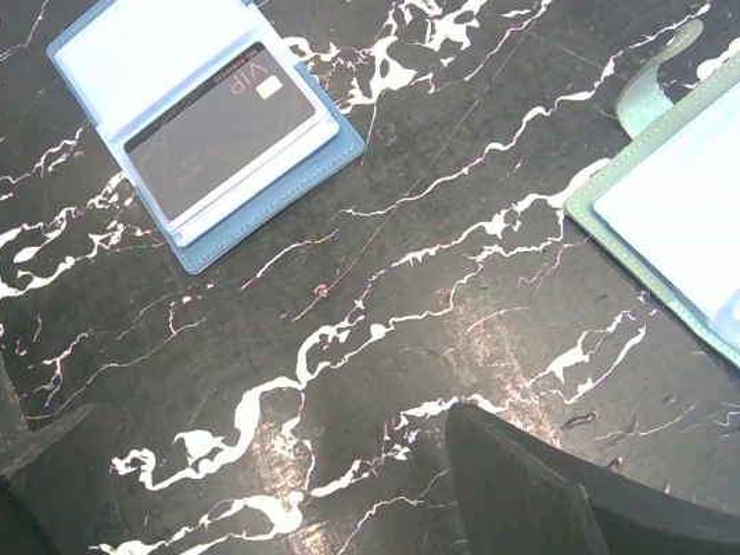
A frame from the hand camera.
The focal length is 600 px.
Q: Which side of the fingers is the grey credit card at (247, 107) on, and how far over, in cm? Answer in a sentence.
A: The left/right gap between the gripper fingers and the grey credit card at (247, 107) measures 1.4 centimeters left.
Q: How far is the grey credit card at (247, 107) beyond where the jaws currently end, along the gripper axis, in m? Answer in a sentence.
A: Along the tool axis, the grey credit card at (247, 107) sits beyond the tool tip by 0.187 meters.
